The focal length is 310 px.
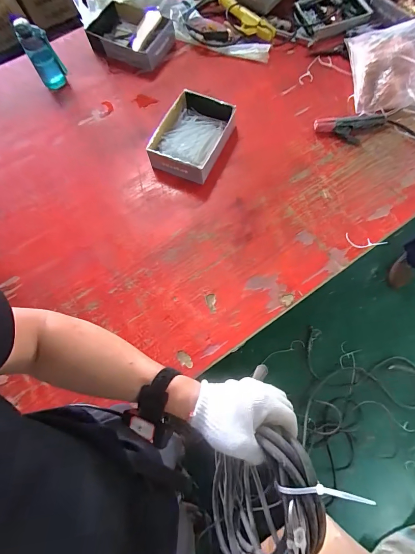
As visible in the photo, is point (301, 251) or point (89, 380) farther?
point (301, 251)

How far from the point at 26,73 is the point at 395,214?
1.23m

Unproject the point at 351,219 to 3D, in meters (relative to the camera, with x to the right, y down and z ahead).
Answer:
(0.395, -0.156, 0.824)

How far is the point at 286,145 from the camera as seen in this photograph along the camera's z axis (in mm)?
929

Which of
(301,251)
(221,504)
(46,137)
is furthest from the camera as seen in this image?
(46,137)

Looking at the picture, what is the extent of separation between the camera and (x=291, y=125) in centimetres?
96.0

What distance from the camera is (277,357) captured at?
56.63 inches

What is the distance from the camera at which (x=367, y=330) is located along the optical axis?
57.50 inches

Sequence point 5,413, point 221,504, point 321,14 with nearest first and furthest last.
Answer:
point 5,413 → point 221,504 → point 321,14

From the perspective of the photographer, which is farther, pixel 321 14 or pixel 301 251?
pixel 321 14

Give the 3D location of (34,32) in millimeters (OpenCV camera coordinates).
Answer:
(-476, -674, 884)

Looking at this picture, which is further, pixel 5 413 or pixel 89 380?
pixel 89 380

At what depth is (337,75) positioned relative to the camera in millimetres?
1005

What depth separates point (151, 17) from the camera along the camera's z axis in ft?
3.31

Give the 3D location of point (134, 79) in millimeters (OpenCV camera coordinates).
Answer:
(-236, -643, 1028)

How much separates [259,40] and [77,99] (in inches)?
25.38

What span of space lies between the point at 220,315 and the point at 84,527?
49.5 centimetres

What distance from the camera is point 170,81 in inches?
40.38

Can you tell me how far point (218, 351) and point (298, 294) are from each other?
24.4cm

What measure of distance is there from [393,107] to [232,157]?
0.52 metres

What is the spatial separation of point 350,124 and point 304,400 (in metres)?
1.10

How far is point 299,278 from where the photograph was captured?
76.3 centimetres

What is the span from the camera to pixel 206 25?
107.7cm
